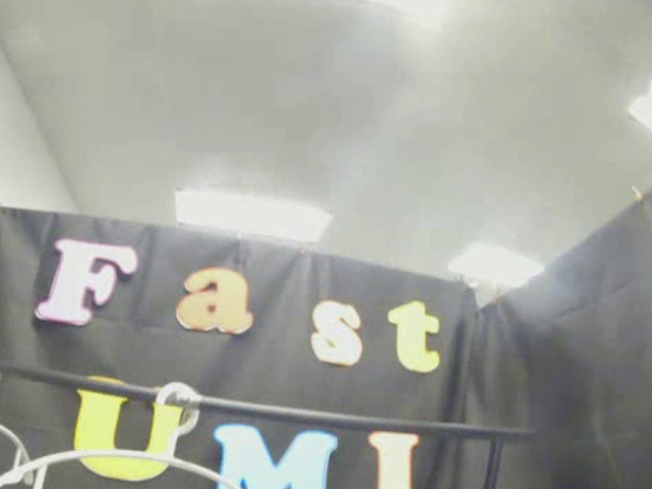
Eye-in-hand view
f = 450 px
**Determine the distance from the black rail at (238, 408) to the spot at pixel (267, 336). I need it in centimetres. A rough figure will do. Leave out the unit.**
90

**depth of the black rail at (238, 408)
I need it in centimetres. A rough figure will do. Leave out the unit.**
45

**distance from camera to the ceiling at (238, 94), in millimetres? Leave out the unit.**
2452

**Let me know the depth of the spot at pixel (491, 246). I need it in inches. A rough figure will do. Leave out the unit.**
153

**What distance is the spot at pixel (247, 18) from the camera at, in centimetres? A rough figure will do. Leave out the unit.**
194

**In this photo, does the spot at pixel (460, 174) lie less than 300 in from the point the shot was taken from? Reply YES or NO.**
YES

